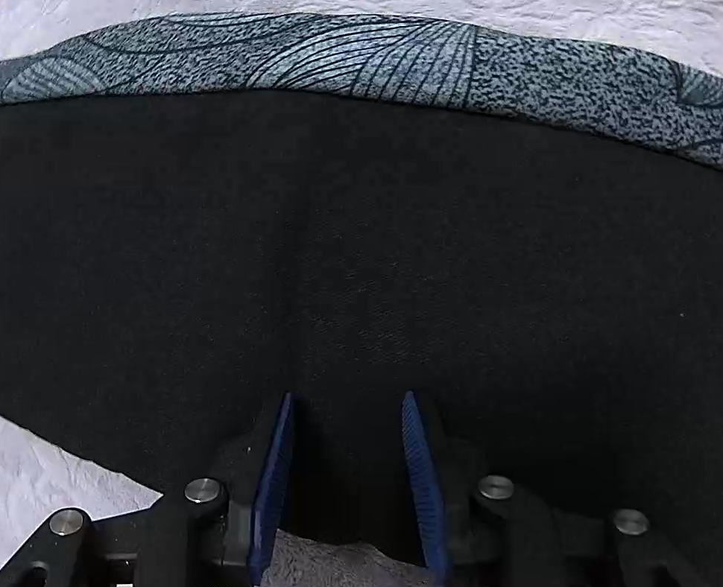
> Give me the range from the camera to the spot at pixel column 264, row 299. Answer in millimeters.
Its depth is about 137 millimeters.
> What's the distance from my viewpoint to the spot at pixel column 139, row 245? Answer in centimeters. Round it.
Approximately 15 centimeters.
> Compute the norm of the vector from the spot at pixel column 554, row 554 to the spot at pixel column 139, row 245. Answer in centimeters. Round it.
Just about 16 centimeters.
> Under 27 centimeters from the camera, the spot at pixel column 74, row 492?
Yes
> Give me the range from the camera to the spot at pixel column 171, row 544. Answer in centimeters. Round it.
Estimated at 6 centimeters.
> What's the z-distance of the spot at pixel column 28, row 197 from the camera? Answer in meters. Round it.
Around 0.18 meters.
